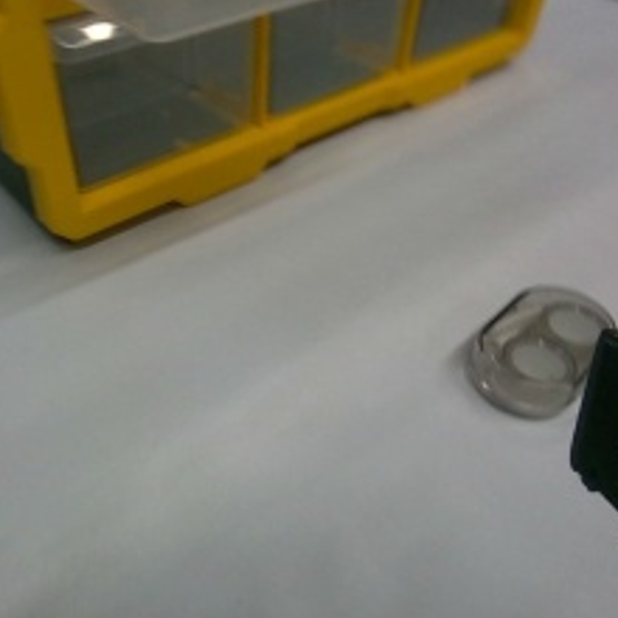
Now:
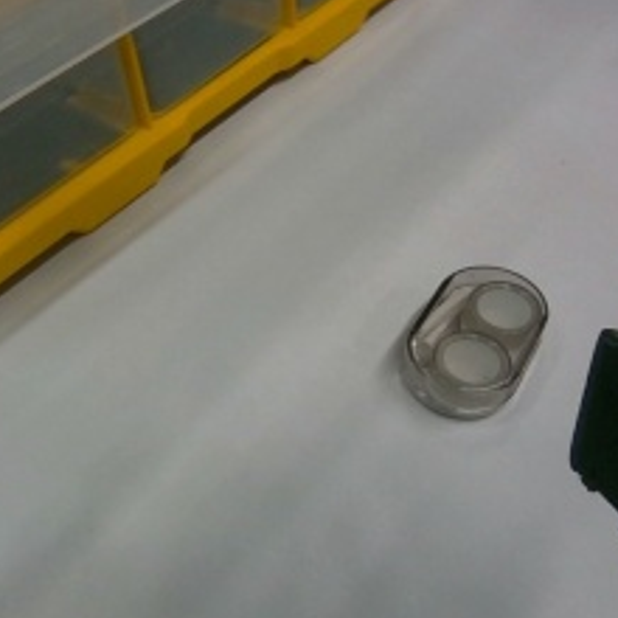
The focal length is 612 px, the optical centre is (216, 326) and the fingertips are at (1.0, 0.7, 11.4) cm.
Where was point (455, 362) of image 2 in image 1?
[522, 364]
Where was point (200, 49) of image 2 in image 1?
[320, 71]
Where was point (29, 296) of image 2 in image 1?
[126, 247]
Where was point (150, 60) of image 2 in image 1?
[277, 71]
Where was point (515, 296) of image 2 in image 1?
[586, 318]
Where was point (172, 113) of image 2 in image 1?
[283, 120]
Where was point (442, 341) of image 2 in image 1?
[511, 343]
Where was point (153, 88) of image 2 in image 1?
[274, 94]
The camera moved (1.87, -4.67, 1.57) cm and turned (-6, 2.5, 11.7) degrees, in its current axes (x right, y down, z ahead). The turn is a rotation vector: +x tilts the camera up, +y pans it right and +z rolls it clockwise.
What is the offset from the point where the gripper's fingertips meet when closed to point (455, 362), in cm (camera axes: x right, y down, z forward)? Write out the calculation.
Match in image 1: (522, 364)
Lens distortion: small
Corrected for the turn = (522, 364) rotated by (6, -2.5, -11.7) degrees = (486, 241)
Shift in y = 241 - 362 = -121 px
Pixels from centre = 241 - 326 = -85 px
Depth = (focal length * move down - pixels from centre * move ahead) / shift = (612 * (-4.67) - (-85) * 1.57) / (-121) = (-2858.04 - (-133.45)) / (-121) = -2724.59 / (-121) = 22.5 cm
Right of the camera = (x - centre x) * depth / focal length = (455 - 216) * 22.5 / 612 = 8.8 cm
Down from the camera = (y - centre y) * depth / focal length = (362 - 326) * 22.5 / 612 = 1.3 cm
Offset = (right, down, depth) - fingertips = (8.8, 1.3, 22.5) - (1.0, 0.7, 11.4) = (7.8, 0.6, 11.1) cm
Between the fingers? no
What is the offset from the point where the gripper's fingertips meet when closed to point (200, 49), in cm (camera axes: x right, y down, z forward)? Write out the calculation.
Match in image 1: (320, 71)
Lens distortion: small
Corrected for the turn = (320, 71) rotated by (6, -2.5, -11.7) degrees = (235, -20)
Shift in y = -20 - 49 = -69 px
Pixels from centre = -20 - 326 = -346 px
Depth = (focal length * move down - pixels from centre * move ahead) / shift = (612 * (-4.67) - (-346) * 1.57) / (-69) = (-2858.04 - (-543.22)) / (-69) = -2314.82 / (-69) = 33.5 cm
Right of the camera = (x - centre x) * depth / focal length = (200 - 216) * 33.5 / 612 = -0.9 cm
Down from the camera = (y - centre y) * depth / focal length = (49 - 326) * 33.5 / 612 = -15.2 cm
Offset = (right, down, depth) - fingertips = (-0.9, -15.2, 33.5) - (1.0, 0.7, 11.4) = (-1.9, -15.9, 22.1) cm
Between the fingers? no
